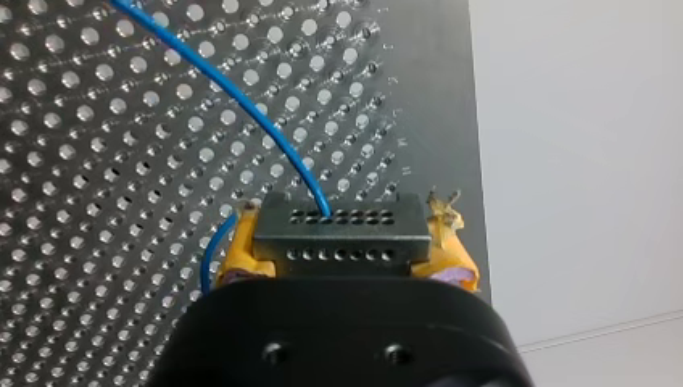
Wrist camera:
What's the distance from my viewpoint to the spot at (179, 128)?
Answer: It's about 31.9 centimetres away.
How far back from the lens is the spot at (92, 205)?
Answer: The spot at (92, 205) sits about 32.2 centimetres away.
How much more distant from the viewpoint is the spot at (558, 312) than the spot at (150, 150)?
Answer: Estimated 47.0 centimetres.
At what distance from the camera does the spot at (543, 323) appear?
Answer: Depth: 80.1 centimetres.
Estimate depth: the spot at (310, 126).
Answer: Depth: 33.0 centimetres.
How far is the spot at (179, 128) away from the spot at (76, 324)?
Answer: approx 16.6 centimetres
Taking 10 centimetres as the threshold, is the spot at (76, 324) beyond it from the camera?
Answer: Yes.
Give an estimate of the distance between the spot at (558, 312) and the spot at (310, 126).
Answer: roughly 63.3 centimetres
